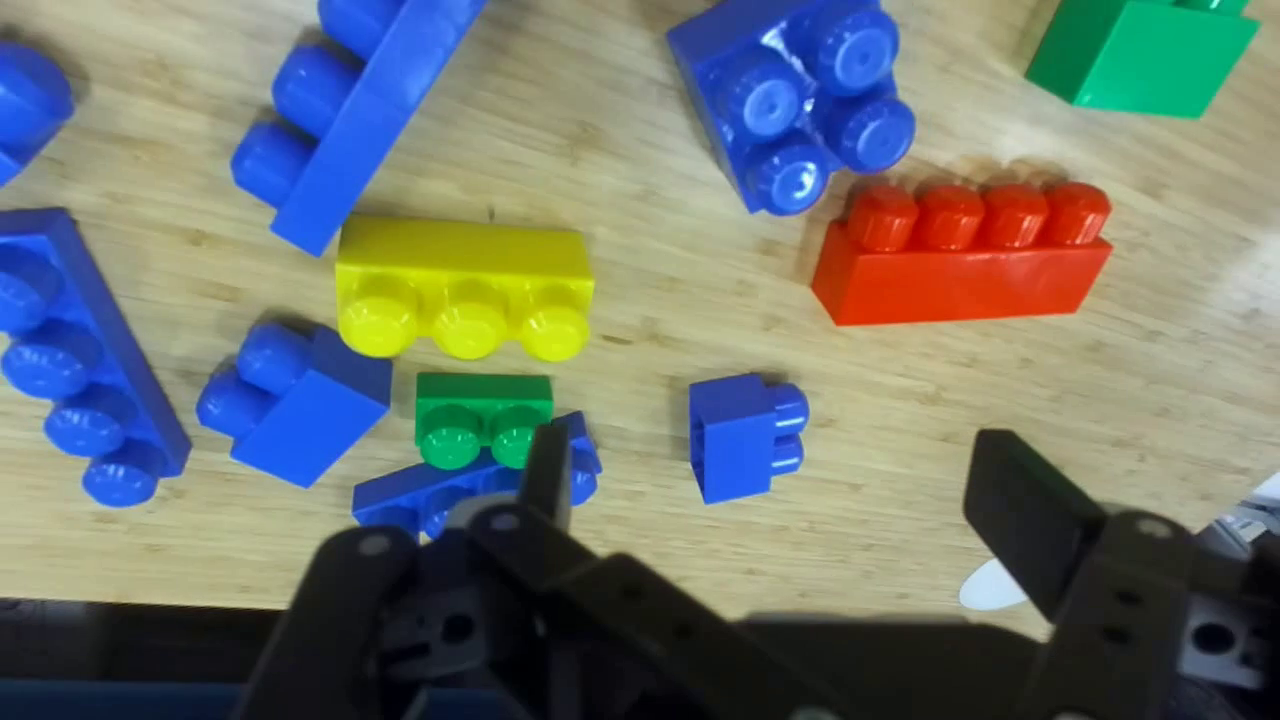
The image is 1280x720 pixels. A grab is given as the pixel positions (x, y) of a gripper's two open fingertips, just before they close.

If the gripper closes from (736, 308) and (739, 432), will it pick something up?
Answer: No

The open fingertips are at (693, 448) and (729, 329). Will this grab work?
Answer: No

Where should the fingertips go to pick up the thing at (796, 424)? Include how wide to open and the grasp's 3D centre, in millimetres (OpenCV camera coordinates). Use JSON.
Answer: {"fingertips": [[670, 445], [817, 384]], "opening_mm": 87, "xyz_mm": [57, 29, 403]}

